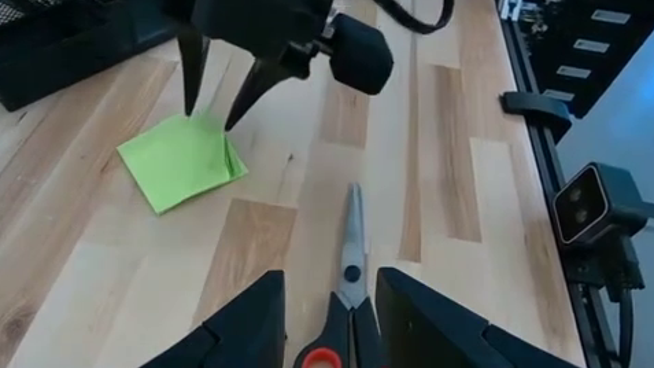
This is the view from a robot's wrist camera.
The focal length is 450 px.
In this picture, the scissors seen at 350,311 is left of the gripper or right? Right
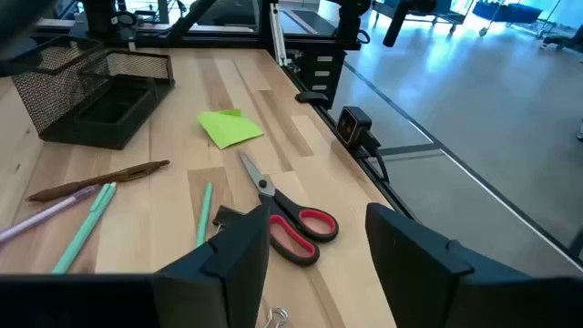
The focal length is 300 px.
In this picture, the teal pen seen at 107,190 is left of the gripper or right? Left
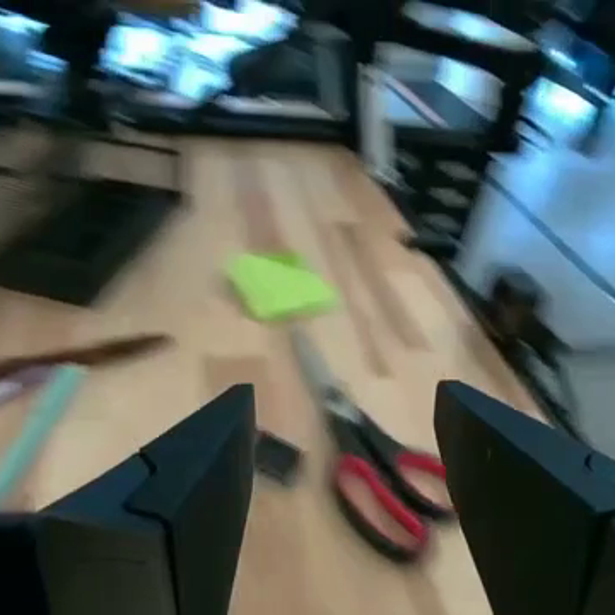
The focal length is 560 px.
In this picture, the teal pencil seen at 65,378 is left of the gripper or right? Left
